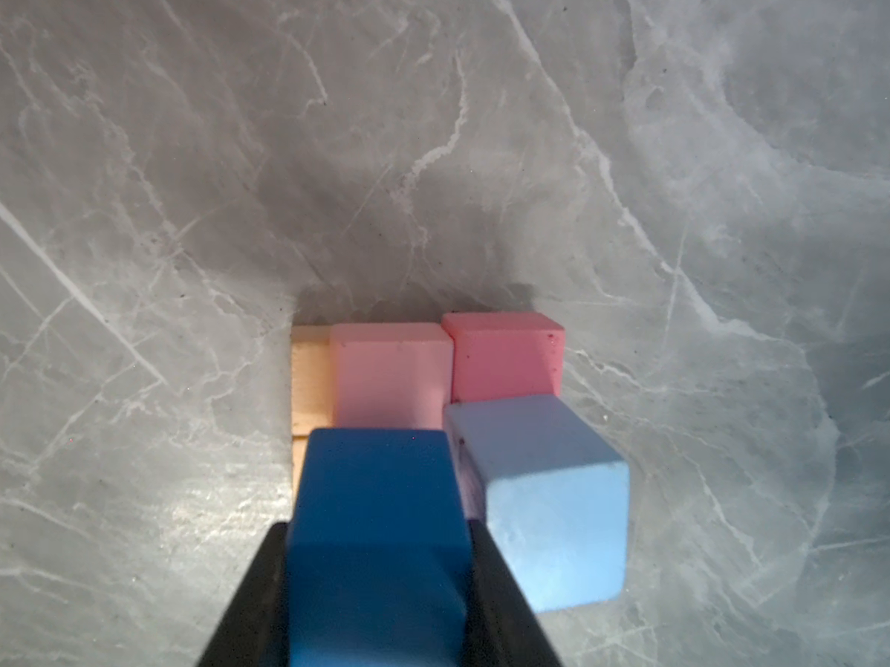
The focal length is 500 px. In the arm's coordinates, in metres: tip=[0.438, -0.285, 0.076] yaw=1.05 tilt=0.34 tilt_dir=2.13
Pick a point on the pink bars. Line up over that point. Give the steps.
Pink bars: at (389, 372)
Where the gripper would land: (373, 555)
Error right in the picture ≈ 0.009 m
Error up in the picture ≈ 0.022 m
Picture right, in the arm's axes = (cos(yaw), sin(yaw)) = (cos(1.05), sin(1.05)) = (0.498, 0.867)
Picture up, in the arm's axes = (-sin(yaw), cos(yaw)) = (-0.867, 0.498)
Move = error right · picture right + error up · picture up = 0.009 · (0.498, 0.867) + 0.022 · (-0.867, 0.498) = (-0.015, 0.019) m
New position = tip + move = (0.438, -0.285) + (-0.015, 0.019) = (0.423, -0.266) m
Distance to move = √((-0.015)² + 0.019²) = 0.024 m
Already lined up (within 0.02 m)? 0.024 ≥ 0.02, so no
